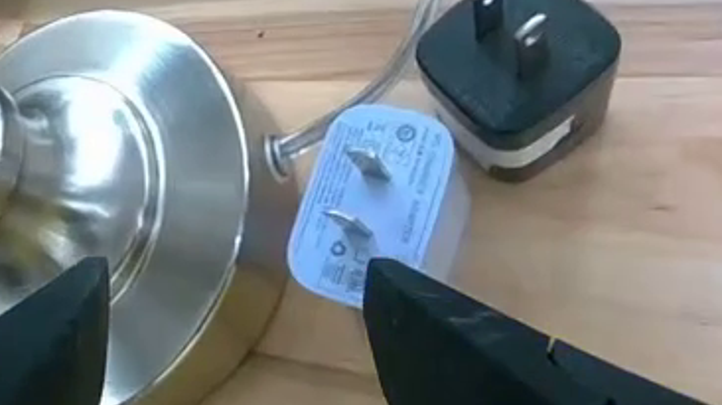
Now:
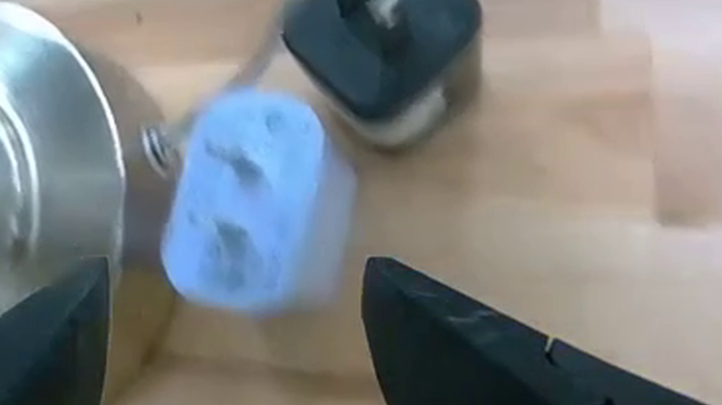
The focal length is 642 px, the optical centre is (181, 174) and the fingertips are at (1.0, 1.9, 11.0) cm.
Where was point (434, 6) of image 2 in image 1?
[573, 36]
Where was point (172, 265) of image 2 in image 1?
[296, 262]
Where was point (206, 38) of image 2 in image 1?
[328, 56]
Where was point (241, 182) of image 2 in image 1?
[369, 186]
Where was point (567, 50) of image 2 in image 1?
[701, 91]
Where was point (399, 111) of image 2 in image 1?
[525, 135]
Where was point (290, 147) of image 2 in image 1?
[420, 157]
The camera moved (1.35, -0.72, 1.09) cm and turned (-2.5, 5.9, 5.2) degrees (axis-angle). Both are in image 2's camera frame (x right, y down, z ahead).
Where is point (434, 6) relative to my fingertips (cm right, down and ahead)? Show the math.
Match in image 1: (573, 36)
Lens distortion: small
With the camera's turn undone = (573, 36) rotated by (2.5, -5.9, -5.2) degrees = (477, -16)
Parallax in x = 477 - 434 = 43 px
Pixels from centre = 477 - 181 = 296 px
Depth = (focal length · move right - pixels from centre · move ahead) / parallax = (642 · 1.35 - 296 · 1.09) / 43 = (866.7 - 322.64) / 43 = 544.06 / 43 = 12.7 cm
Right of the camera = (x - centre x) · depth / focal length = (434 - 181) · 12.7 / 642 = 5.0 cm
Down from the camera = (y - centre y) · depth / focal length = (6 - 174) · 12.7 / 642 = -3.3 cm
From the fingertips = (right, down, depth) - fingertips = (5.0, -3.3, 12.7) - (1.0, 1.9, 11.0) = (4.0, -5.2, 1.7) cm
Between the fingers? no
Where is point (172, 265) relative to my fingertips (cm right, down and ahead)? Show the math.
Match in image 1: (296, 262)
Lens distortion: small
With the camera's turn undone = (296, 262) rotated by (2.5, -5.9, -5.2) degrees = (235, 225)
Parallax in x = 235 - 172 = 63 px
Pixels from centre = 235 - 181 = 54 px
Depth = (focal length · move right - pixels from centre · move ahead) / parallax = (642 · 1.35 - 54 · 1.09) / 63 = (866.7 - 58.86) / 63 = 807.84 / 63 = 12.8 cm
Right of the camera = (x - centre x) · depth / focal length = (172 - 181) · 12.8 / 642 = -0.2 cm
Down from the camera = (y - centre y) · depth / focal length = (265 - 174) · 12.8 / 642 = 1.8 cm
From the fingertips = (right, down, depth) - fingertips = (-0.2, 1.8, 12.8) - (1.0, 1.9, 11.0) = (-1.2, -0.1, 1.8) cm
Between the fingers? no
